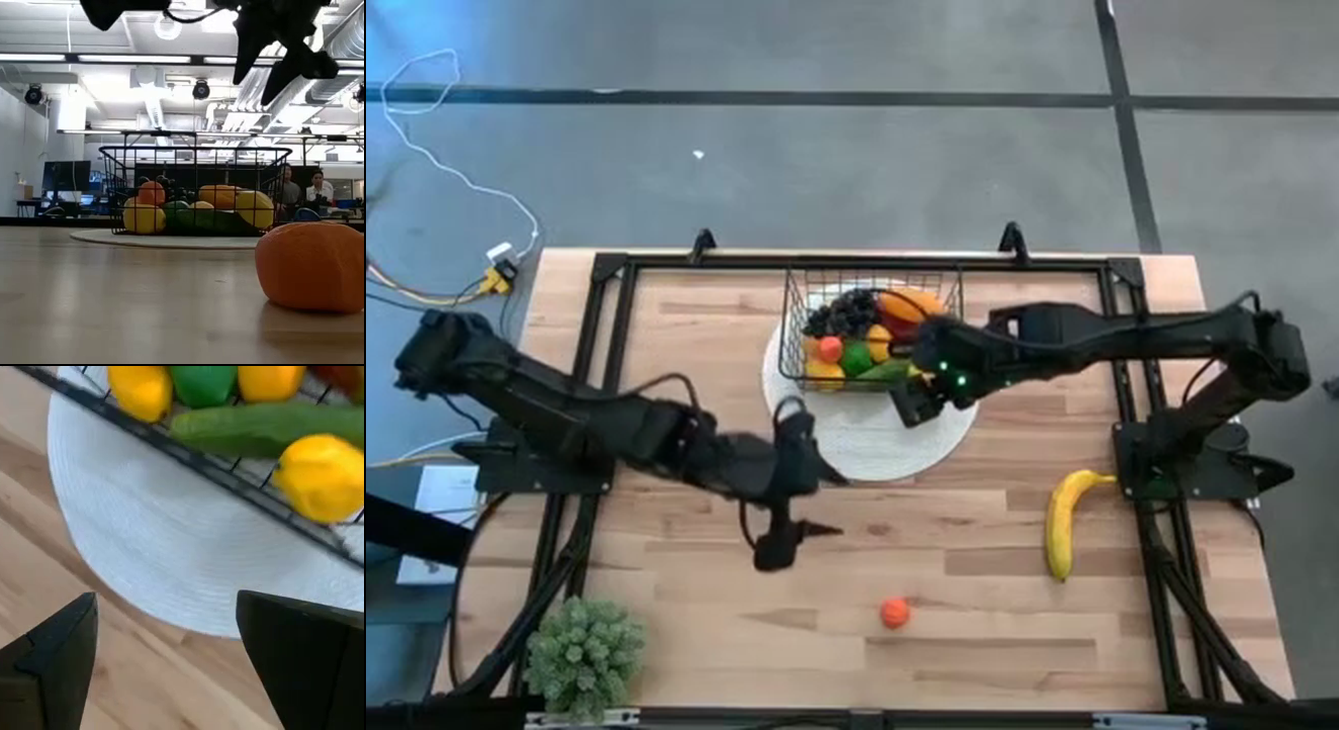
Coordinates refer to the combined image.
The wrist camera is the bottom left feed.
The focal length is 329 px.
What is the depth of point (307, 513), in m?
0.21
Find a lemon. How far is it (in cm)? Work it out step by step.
Position in the image: (327, 475)
Opposite edges: (301, 515), (348, 443)
Apparent size = √((348 − 301)² + (515 − 443)²) = 86 px
Physical size ≈ 5.1 cm
Distance from the camera = focal length × physical size ÷ apparent size = 329 × 5.1 ÷ 86 = 19.5 cm
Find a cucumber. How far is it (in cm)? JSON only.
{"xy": [284, 427], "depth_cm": 23.1}
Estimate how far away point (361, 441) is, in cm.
21.5
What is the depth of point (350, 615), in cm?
7.1
